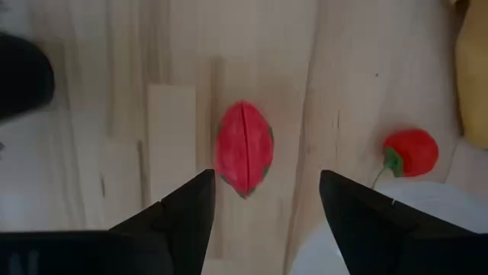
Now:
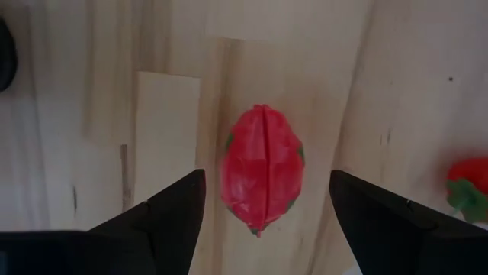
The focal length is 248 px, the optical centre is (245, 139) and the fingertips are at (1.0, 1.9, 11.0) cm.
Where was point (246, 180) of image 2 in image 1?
[233, 157]
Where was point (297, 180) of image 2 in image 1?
[269, 154]
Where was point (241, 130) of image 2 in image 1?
[226, 122]
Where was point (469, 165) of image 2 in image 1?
[397, 137]
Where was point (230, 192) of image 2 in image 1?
[223, 165]
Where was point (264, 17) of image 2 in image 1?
[240, 37]
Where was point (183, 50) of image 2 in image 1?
[181, 66]
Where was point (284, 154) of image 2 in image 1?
[257, 136]
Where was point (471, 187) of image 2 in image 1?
[394, 152]
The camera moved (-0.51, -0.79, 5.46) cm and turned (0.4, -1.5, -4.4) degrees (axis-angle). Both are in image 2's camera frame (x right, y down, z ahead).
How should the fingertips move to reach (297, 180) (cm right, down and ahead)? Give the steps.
Match in image 1: (269, 154)
Lens distortion: small
Without the rotation = (269, 154) rotated by (-0.4, 1.5, 4.4) degrees = (274, 158)
Shift in x = 274 - 297 = -23 px
Pixels from centre = 274 - 245 = 29 px
Depth = (focal length × move right - pixels from centre × move ahead) / shift = (248 × (-0.51) - 29 × 5.46) / (-23) = (-126.48 - 158.34) / (-23) = -284.82 / (-23) = 12.4 cm
Right of the camera = (x - centre x) × depth / focal length = (297 - 245) × 12.4 / 248 = 2.6 cm
Down from the camera = (y - centre y) × depth / focal length = (180 - 139) × 12.4 / 248 = 2.1 cm
From the fingertips = (right, down, depth) - fingertips = (2.6, 2.1, 12.4) - (1.0, 1.9, 11.0) = (1.6, 0.2, 1.4) cm
Would the fingertips close on that exact spot? maybe
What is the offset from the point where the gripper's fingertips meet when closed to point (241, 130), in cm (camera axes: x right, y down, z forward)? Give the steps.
Match in image 1: (226, 122)
Lens distortion: small
Without the rotation = (226, 122) rotated by (-0.4, 1.5, 4.4) degrees = (234, 123)
Shift in x = 234 - 241 = -7 px, too small to triangulate
Estimated depth ≈ 12.5 cm
Right of the camera = (x - centre x) × depth / focal length = (241 - 245) × 12.5 / 248 = -0.2 cm
Down from the camera = (y - centre y) × depth / focal length = (130 - 139) × 12.5 / 248 = -0.5 cm
From the fingertips = (right, down, depth) - fingertips = (-0.2, -0.5, 12.5) - (1.0, 1.9, 11.0) = (-1.2, -2.4, 1.5) cm
Would the fingertips close on that exact spot? no
